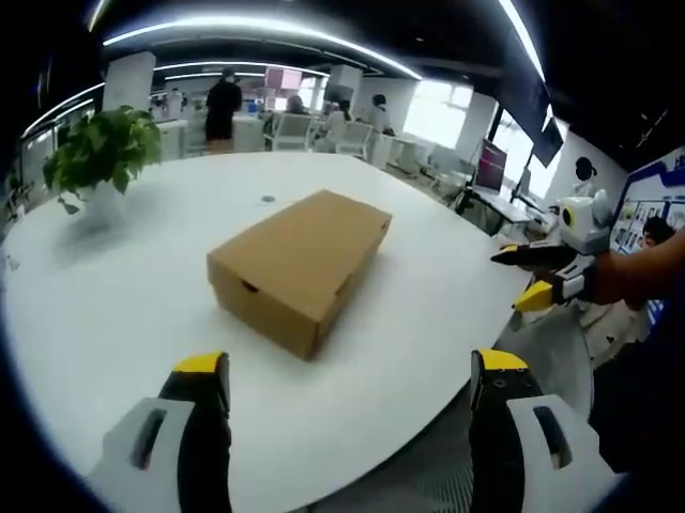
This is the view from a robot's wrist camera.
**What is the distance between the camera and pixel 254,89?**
Pixel 254,89 sits about 4.479 metres away.

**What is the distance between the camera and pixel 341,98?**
Pixel 341,98 sits about 3.168 metres away.

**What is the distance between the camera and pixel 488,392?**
Pixel 488,392 sits about 0.065 metres away.

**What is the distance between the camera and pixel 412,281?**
Pixel 412,281 sits about 0.428 metres away.

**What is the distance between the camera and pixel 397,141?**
Pixel 397,141 sits about 4.483 metres away.

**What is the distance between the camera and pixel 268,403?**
Pixel 268,403 sits about 0.195 metres away.

